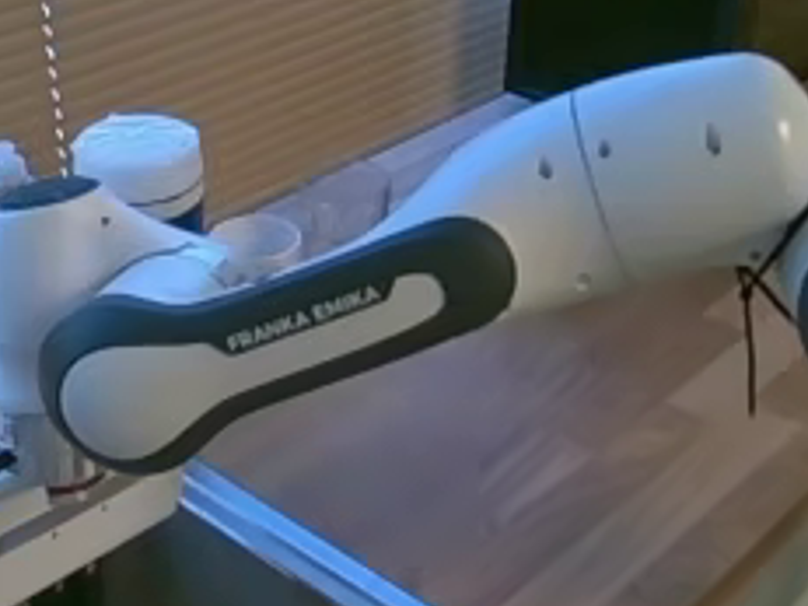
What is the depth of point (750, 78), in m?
0.699
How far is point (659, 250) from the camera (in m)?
0.714
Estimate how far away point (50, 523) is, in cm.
88.5
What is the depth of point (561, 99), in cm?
73.7
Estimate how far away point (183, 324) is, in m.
0.721
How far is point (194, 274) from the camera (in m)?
0.795
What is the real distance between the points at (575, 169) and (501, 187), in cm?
3.8
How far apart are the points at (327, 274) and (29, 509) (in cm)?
27.5
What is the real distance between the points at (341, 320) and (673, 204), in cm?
17.5
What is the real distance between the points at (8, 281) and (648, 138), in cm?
36.6
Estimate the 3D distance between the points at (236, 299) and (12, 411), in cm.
19.6
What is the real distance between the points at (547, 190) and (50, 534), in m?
0.385
